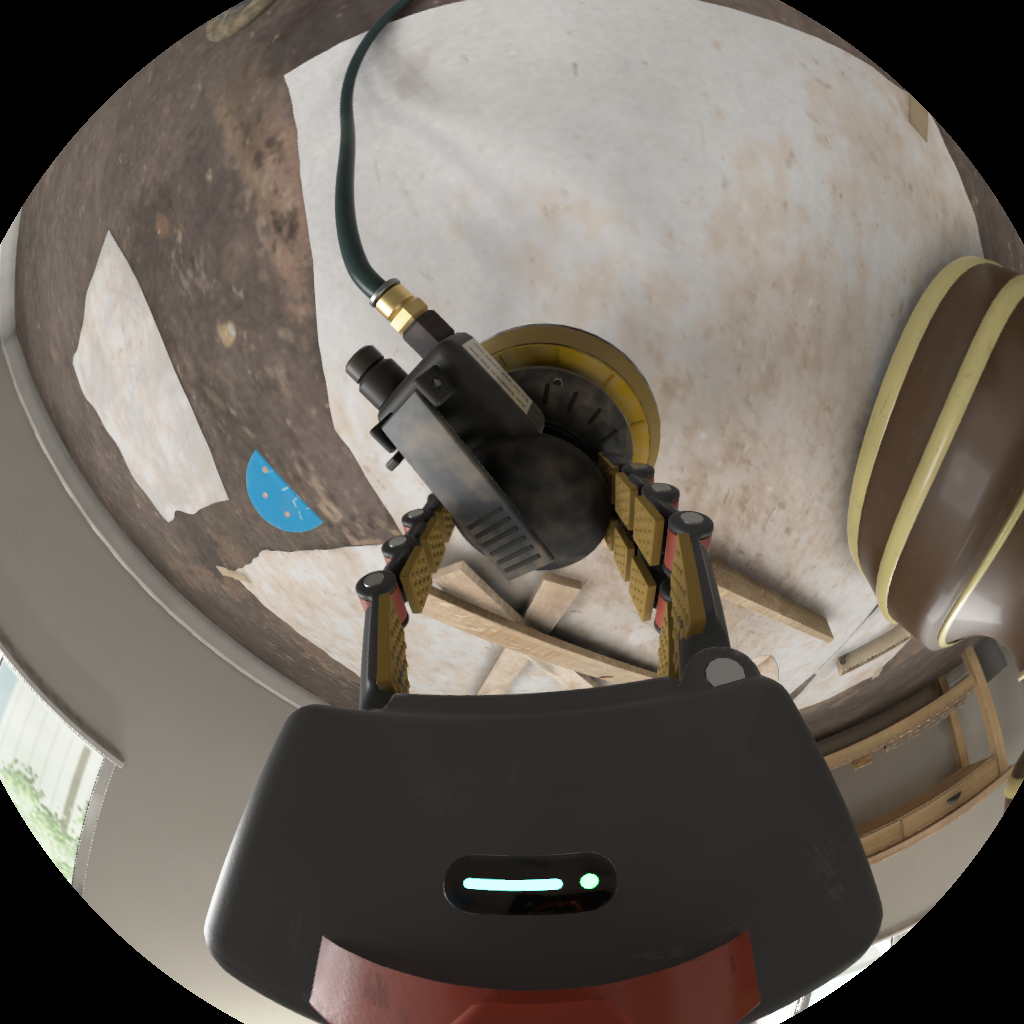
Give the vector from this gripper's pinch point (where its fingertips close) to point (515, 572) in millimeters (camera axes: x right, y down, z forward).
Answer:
(-6, 26, -19)

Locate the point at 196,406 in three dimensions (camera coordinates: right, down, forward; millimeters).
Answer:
(-481, -161, 359)

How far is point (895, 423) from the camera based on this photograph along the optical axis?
0.184 metres

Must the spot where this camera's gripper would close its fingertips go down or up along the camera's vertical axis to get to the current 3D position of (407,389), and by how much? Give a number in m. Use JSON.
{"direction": "up", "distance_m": 0.053}

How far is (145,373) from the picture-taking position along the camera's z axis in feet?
1.046

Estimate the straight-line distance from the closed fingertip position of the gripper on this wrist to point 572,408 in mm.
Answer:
58

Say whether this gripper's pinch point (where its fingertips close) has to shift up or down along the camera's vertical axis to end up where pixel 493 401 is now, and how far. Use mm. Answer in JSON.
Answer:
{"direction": "up", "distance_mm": 45}

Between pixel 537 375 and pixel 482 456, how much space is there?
59 mm

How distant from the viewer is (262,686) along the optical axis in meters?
1.110

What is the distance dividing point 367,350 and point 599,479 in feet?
0.403

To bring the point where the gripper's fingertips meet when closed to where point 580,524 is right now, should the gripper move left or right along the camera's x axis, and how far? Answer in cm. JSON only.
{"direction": "right", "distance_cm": 2.3}

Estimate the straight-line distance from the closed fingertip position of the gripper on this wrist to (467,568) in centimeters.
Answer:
28.2

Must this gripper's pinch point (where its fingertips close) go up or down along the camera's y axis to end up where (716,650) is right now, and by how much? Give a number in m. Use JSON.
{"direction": "down", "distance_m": 0.025}

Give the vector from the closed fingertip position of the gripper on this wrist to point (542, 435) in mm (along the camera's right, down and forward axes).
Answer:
(5, -32, -26)

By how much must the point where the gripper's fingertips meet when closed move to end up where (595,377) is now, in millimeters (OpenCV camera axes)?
(38, -74, 8)

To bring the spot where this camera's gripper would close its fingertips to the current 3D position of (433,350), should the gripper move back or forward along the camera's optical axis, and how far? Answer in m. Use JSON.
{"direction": "back", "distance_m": 0.040}

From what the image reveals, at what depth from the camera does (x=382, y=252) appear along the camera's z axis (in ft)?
0.757

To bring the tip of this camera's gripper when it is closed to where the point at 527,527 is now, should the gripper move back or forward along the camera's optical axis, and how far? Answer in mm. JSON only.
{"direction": "back", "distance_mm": 32}

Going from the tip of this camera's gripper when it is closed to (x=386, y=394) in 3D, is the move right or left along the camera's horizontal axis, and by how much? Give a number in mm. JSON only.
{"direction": "left", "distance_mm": 66}

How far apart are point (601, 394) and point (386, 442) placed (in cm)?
11.0
